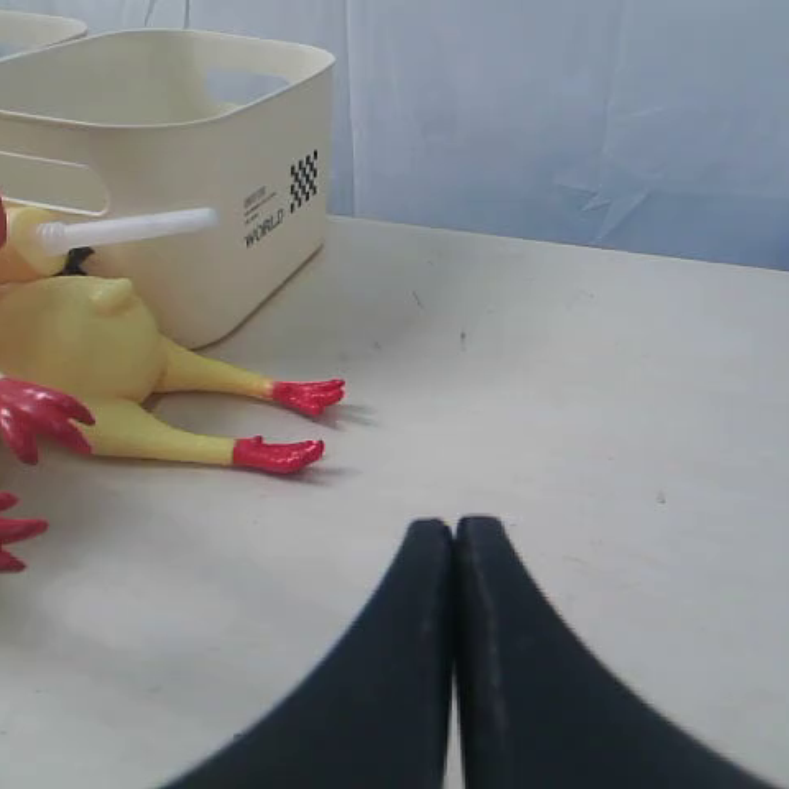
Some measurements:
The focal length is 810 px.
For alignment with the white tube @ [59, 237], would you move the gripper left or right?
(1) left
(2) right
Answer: (1)
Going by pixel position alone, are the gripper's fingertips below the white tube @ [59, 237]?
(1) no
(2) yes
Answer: (2)
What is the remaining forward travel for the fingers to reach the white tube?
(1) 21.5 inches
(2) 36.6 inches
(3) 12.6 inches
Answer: (3)
